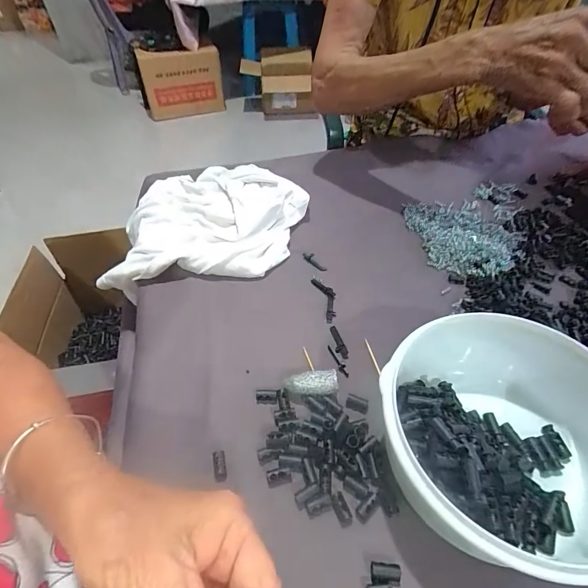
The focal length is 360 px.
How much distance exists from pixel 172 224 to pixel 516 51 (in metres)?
0.402

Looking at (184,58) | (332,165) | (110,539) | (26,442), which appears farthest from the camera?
(184,58)

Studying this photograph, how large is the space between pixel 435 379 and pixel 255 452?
0.551 feet

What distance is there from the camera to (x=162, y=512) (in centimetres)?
17.5

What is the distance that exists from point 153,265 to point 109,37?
229.2 centimetres

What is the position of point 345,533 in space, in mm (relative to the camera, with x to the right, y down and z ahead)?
(36, 167, 250)

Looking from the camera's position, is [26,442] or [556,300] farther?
[556,300]

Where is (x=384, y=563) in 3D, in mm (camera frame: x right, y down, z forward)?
(59, 177, 235)

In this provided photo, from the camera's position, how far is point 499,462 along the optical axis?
24.3 cm

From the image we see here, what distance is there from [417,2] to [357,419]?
52.8 centimetres

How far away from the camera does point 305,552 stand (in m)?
0.244

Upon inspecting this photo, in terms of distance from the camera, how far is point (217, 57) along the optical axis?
65.95 inches

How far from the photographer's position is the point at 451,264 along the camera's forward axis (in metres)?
0.411

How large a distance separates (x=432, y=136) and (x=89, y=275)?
0.813 meters

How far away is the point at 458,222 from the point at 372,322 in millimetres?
187

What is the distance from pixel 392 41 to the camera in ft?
1.707

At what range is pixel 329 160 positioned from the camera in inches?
23.12

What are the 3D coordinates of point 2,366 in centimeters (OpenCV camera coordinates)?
(-21.1, 5.3, 26.0)

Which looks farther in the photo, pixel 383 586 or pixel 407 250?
pixel 407 250

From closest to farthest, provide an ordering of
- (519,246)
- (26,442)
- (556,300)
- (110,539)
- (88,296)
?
(110,539), (26,442), (556,300), (519,246), (88,296)

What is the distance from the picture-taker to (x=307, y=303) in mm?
385

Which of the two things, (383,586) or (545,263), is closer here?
(383,586)

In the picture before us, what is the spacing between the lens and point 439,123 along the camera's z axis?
23.17 inches
